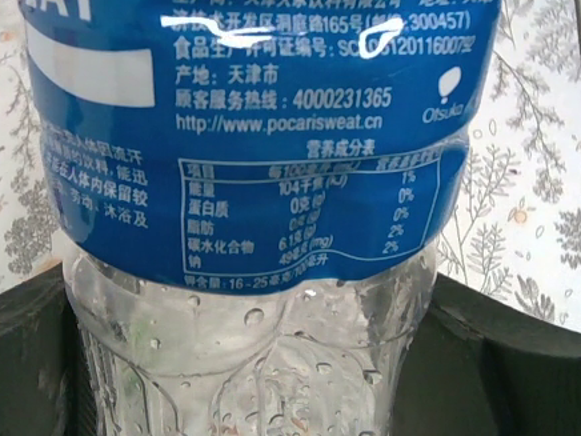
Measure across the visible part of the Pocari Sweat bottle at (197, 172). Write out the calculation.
True size ≈ 5.7 cm
Endpoints: (47, 172), (461, 172)
Size in the image = 461 - 47 = 414 px
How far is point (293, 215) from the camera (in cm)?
6.3
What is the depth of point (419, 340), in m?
0.09
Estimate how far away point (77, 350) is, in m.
0.10
